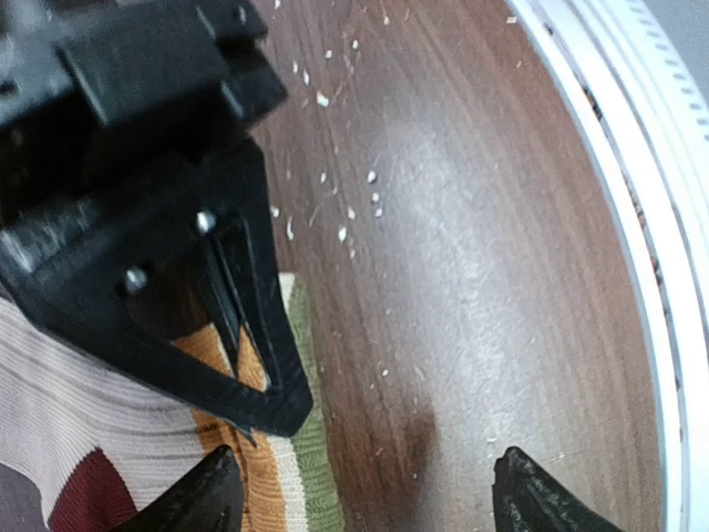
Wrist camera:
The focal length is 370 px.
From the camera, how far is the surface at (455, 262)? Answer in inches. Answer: It's 5.2 in away.
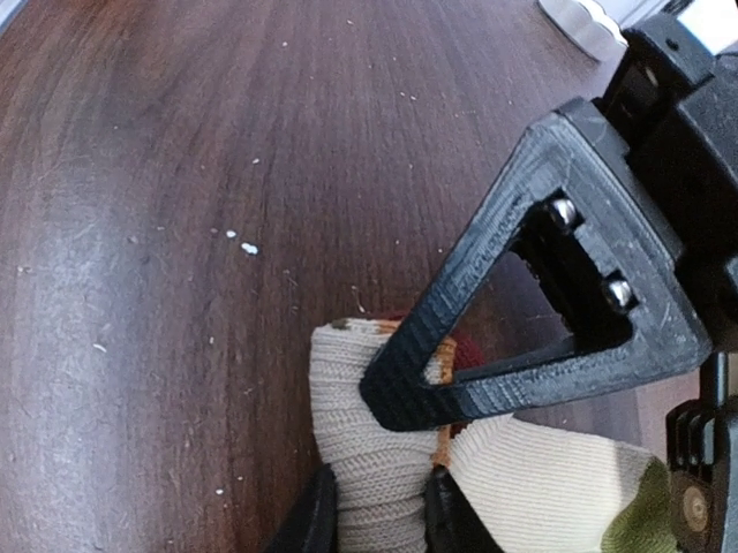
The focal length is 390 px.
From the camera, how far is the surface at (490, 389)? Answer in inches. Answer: It's 3.2 in away.
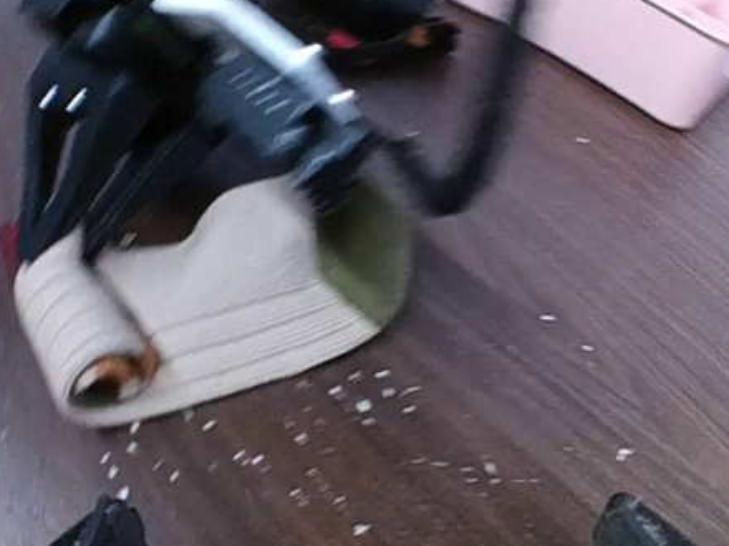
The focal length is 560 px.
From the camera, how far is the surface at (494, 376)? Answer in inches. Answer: It's 8.2 in away.
